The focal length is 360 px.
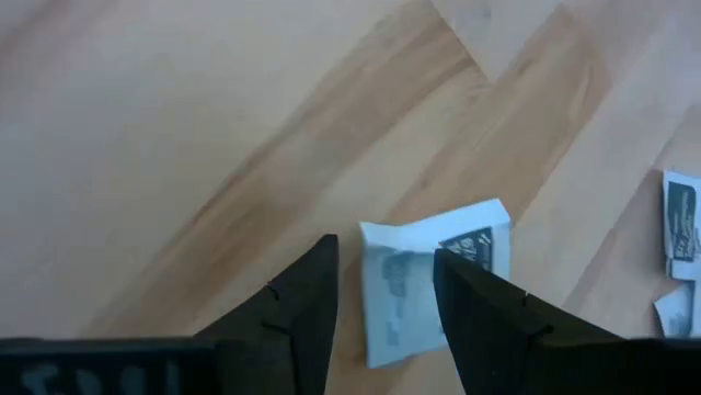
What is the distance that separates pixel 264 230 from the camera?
0.081 m

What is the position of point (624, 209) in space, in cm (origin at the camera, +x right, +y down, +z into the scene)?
(9.0, 0.3, 11.7)

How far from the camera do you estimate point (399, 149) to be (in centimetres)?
8.9

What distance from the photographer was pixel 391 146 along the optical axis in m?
0.088

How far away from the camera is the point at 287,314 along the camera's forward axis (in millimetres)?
66

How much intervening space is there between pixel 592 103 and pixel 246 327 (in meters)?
0.116

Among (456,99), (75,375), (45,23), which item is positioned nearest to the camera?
(75,375)

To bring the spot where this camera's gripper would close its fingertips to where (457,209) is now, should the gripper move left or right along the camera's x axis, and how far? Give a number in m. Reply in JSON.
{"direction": "right", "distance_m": 0.018}

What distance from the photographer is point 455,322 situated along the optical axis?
8.8 cm

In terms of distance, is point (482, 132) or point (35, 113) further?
point (482, 132)

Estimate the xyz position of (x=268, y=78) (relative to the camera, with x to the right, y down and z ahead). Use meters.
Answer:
(-0.019, -0.028, 0.081)

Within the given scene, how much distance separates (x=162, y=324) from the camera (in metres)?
0.078

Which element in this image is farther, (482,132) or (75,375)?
(482,132)

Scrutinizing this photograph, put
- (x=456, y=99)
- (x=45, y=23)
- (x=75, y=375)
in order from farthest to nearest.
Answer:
(x=456, y=99)
(x=45, y=23)
(x=75, y=375)

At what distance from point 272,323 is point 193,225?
3.0 centimetres

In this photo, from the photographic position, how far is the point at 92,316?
7.4 cm

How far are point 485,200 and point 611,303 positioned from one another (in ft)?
0.216

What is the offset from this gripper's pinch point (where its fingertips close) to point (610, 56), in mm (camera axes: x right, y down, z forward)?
(71, -65, 2)

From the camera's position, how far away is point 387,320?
0.094 m

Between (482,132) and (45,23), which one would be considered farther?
(482,132)

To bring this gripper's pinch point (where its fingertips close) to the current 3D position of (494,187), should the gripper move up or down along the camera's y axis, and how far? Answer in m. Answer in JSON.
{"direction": "up", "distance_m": 0.023}

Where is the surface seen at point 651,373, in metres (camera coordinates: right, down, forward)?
(0.032, 0.019, 0.038)

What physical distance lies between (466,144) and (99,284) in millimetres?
91

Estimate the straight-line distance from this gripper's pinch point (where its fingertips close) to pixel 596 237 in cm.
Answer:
6.9

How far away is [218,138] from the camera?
0.079m

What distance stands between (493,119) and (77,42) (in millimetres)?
98

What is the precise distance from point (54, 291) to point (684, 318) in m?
0.204
